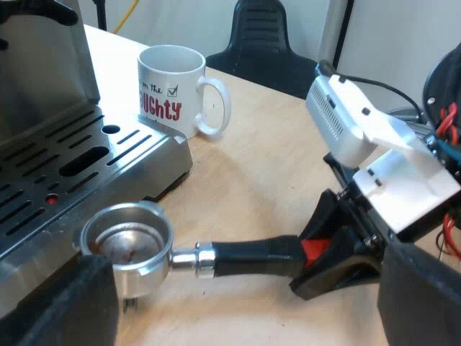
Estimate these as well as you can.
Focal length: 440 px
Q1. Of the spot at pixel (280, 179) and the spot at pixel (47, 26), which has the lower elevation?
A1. the spot at pixel (280, 179)

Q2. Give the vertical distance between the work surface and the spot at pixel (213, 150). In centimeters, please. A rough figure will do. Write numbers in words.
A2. zero centimetres

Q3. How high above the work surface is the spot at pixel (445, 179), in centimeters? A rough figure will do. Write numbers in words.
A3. sixteen centimetres

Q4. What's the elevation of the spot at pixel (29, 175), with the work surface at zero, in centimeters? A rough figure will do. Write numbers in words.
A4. six centimetres

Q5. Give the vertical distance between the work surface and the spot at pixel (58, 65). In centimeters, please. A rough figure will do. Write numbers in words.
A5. eleven centimetres

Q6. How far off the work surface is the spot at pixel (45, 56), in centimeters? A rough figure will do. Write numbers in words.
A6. twelve centimetres

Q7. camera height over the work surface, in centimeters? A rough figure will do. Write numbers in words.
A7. thirty-one centimetres

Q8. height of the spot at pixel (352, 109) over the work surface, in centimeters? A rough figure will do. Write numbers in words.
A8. eighteen centimetres

